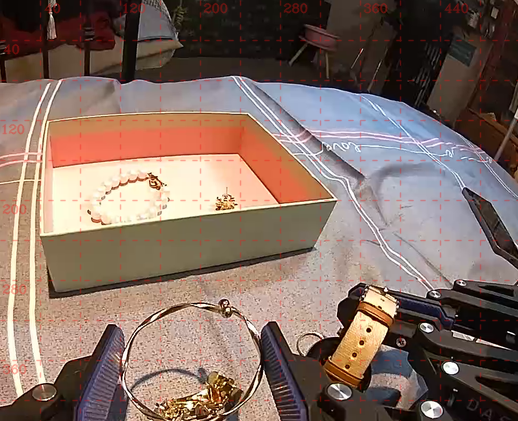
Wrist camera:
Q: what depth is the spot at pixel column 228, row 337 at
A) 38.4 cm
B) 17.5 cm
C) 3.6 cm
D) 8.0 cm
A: B)
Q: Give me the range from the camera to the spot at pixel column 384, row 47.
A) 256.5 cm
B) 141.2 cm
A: A)
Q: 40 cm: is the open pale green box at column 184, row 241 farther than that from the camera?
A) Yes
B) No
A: B)
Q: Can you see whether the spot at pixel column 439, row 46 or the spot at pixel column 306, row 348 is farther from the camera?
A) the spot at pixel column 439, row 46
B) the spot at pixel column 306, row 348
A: A)
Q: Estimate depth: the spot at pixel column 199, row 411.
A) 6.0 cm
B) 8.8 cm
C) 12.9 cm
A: C)
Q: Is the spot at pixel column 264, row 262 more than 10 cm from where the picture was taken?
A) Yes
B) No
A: A)
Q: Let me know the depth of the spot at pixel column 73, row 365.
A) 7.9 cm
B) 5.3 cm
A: A)
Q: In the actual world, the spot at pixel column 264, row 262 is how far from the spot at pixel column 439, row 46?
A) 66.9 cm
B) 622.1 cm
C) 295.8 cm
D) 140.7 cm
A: C)
